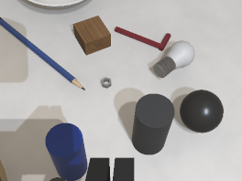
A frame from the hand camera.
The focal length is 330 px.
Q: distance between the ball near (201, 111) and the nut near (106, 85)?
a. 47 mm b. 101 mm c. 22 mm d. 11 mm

b.

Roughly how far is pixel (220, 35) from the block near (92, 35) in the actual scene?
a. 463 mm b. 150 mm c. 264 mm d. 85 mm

b.

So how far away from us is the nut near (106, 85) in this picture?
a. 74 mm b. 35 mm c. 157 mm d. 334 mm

d.

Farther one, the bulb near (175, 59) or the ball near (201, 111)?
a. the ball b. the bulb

b.

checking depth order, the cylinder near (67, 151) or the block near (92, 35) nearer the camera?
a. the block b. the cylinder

b.

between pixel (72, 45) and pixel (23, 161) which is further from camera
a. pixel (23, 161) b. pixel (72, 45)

b.

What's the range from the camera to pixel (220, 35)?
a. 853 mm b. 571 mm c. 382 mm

c.

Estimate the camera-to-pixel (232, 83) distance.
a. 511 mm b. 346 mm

b.

